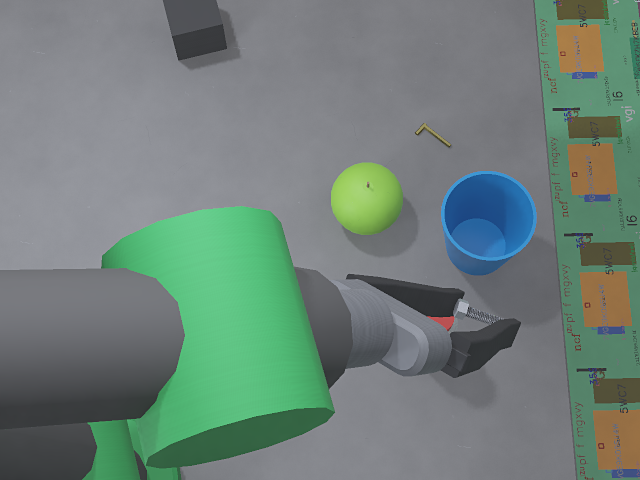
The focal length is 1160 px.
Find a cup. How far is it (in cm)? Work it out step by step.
Location: (486, 221)
Endpoints: (446, 249), (524, 187)
Size in pixels = √((524 − 446)² + (249 − 187)²) = 100 px
True size ≈ 9.2 cm
Distance = focal length × true size ÷ size in pixels = 1160 × 9.2 ÷ 100 = 106.7 cm
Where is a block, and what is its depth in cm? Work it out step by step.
Location: (195, 27)
Endpoints: (170, 30), (220, 18)
Size in pixels = √((220 − 170)² + (30 − 18)²) = 51 px
True size ≈ 5.2 cm
Distance = focal length × true size ÷ size in pixels = 1160 × 5.2 ÷ 51 = 118.3 cm
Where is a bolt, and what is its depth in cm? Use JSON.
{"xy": [473, 313], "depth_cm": 82.2}
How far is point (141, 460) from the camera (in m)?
1.031
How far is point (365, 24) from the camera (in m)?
1.213
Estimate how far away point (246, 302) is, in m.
0.549
